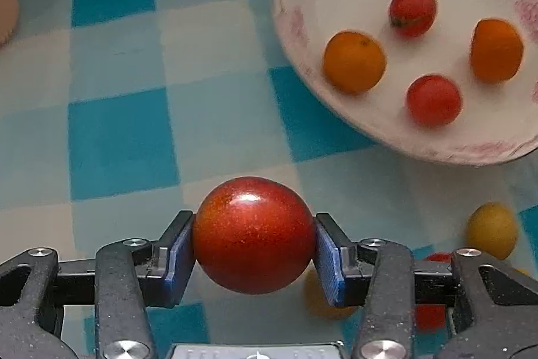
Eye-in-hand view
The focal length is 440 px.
Query: State which way the blue checked cloth seen at (119, 137) must move sideways for it to be horizontally centred in the photo.
Result: right
Query: To get to the blue checked cloth seen at (119, 137), what vertical direction in the photo does the red tomato seen at (254, 233) need to move in?
Result: up
Query: To put the blue checked cloth seen at (119, 137) where the red tomato seen at (254, 233) is, should it go right or left in the photo?
Result: right
Query: To reach where the blue checked cloth seen at (119, 137) sits, must the red tomato seen at (254, 233) move closer to the camera or farther from the camera?
Result: farther
